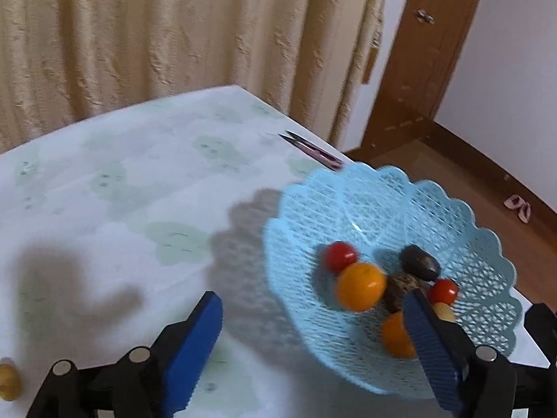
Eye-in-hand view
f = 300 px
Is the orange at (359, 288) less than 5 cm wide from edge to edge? yep
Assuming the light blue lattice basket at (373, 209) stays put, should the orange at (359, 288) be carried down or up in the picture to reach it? up
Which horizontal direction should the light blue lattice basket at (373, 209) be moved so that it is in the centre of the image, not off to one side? left
